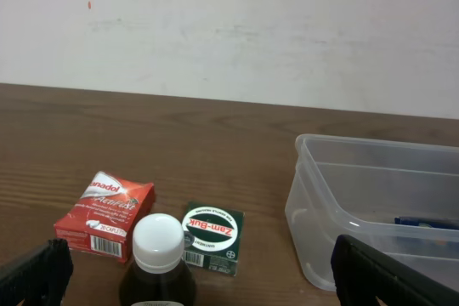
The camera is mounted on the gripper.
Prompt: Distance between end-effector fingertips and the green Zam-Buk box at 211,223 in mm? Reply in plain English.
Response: 188 mm.

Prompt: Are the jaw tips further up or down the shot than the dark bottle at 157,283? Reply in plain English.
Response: In the shot, the jaw tips appear further up.

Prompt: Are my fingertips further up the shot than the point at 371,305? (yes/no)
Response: Yes.

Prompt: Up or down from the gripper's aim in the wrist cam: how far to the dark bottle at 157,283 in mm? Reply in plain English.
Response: Move 70 mm down.

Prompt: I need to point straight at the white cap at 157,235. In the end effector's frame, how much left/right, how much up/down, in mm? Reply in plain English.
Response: It's 21 mm left and 40 mm down in the gripper's frame.

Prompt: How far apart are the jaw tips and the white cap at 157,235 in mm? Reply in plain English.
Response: 68 mm away.

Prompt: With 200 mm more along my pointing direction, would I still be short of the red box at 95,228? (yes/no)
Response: no

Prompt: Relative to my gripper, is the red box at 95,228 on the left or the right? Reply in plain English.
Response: Left, as far as I can tell.

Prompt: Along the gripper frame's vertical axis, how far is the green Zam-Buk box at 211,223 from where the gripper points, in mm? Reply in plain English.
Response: Move 115 mm down.

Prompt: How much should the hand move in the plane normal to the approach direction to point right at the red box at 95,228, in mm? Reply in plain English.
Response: The sideways and vertical offset from the gripper's axis to the red box at 95,228 is 91 mm left and 101 mm down.

